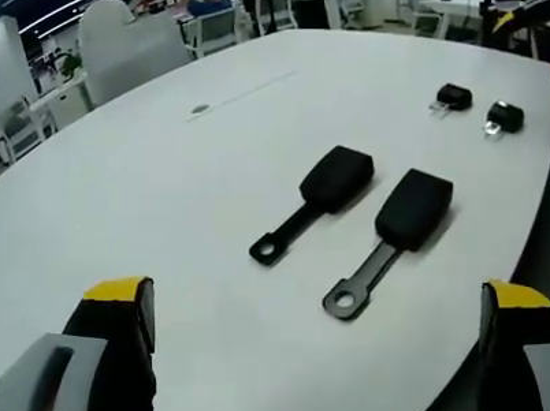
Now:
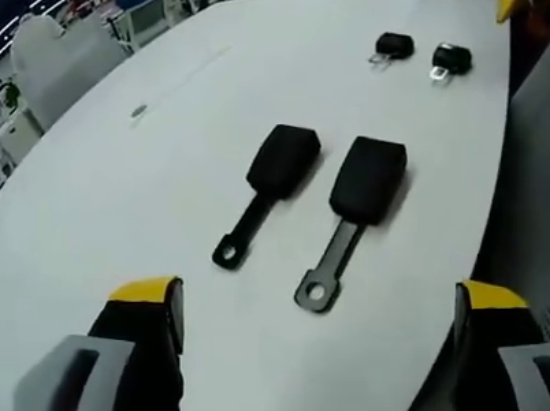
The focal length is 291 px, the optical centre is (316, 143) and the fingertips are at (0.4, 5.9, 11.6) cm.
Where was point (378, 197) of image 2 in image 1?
[421, 226]
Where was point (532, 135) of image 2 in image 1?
out of view
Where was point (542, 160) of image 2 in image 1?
out of view
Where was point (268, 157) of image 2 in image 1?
[323, 173]
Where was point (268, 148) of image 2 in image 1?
[325, 165]
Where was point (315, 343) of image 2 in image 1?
[336, 347]
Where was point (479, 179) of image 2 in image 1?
[515, 225]
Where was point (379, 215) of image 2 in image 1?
[419, 242]
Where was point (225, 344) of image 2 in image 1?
[242, 334]
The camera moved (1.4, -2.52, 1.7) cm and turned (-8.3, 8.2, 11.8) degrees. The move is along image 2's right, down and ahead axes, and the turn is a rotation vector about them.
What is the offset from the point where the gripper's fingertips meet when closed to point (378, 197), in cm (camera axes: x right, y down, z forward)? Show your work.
Match in image 1: (421, 226)
Lens distortion: small
Corrected for the turn = (421, 226) rotated by (8.3, -8.2, -11.8) degrees = (384, 162)
Disparity in y = 162 - 197 = -35 px
Pixels from centre = 162 - 143 = 19 px
Depth = (focal length * move down - pixels from centre * move ahead) / disparity = (291 * (-2.52) - 19 * 1.7) / (-35) = (-733.32 - 32.3) / (-35) = -765.62 / (-35) = 21.9 cm
Right of the camera ~ 4.8 cm
Down from the camera ~ 4.2 cm
Offset = (right, down, depth) - fingertips = (4.8, 4.2, 21.9) - (0.4, 5.9, 11.6) = (4.4, -1.7, 10.3) cm
Is that point where the fingertips would close? no
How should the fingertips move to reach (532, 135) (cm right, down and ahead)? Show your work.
Match in image 1: out of view, so can't triangulate
Depth ~ 23.7 cm
Right of the camera ~ 22.0 cm
Down from the camera ~ -0.8 cm
Offset = (right, down, depth) - fingertips = (22.0, -0.8, 23.7) - (0.4, 5.9, 11.6) = (21.6, -6.7, 12.1) cm
Is that point where the fingertips would close? no
